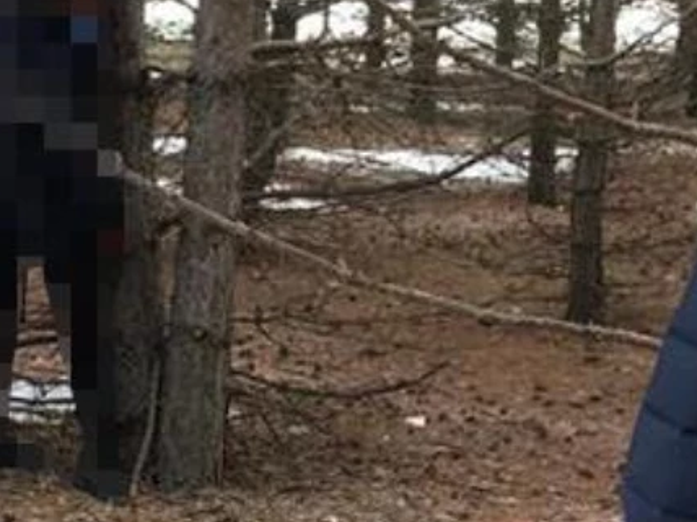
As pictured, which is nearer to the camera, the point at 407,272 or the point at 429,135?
the point at 429,135

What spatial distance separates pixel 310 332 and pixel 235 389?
2042 millimetres

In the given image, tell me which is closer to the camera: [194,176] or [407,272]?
[194,176]

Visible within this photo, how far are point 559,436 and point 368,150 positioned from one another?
5.82 feet

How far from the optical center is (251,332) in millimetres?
9227

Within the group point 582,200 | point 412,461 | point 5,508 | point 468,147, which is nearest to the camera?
point 5,508

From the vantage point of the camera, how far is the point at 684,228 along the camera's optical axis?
13348mm

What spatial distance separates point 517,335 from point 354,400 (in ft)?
17.1

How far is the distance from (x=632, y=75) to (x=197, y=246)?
20.9 ft

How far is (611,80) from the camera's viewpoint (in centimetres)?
1147

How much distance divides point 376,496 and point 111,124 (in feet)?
5.79

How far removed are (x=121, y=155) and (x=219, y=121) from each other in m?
0.37

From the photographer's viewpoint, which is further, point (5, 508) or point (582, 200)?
point (582, 200)

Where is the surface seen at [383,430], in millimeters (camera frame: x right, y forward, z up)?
(151, 8072, -743)

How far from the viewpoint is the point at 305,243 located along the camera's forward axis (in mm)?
7727

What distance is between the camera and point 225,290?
6.32 metres

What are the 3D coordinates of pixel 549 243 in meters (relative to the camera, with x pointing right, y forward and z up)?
(1.39, 13.04, 0.12)

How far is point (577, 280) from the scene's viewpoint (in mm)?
12411

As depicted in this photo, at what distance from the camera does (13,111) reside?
5.43 meters

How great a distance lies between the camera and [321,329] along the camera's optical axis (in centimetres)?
779

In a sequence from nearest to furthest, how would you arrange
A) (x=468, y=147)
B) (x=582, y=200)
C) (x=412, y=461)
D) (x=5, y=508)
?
(x=5, y=508)
(x=412, y=461)
(x=468, y=147)
(x=582, y=200)

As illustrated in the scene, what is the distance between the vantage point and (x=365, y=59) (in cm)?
670

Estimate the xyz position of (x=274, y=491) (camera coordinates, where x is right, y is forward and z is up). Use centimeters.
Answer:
(-26, 652, -82)
